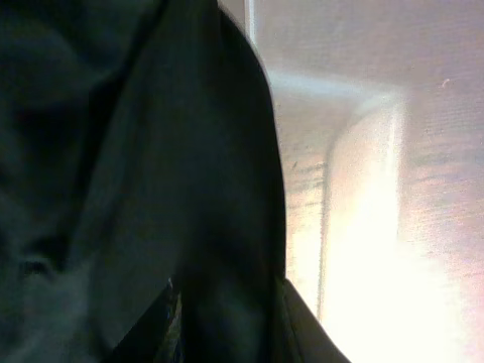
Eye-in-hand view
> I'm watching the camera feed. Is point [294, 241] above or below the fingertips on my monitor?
In the frame, point [294, 241] is above the fingertips.
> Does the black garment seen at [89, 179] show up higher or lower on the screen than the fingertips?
In the frame, the black garment seen at [89, 179] appears higher than the fingertips.
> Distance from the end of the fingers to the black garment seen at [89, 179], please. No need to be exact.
About 0.09 metres straight-line.
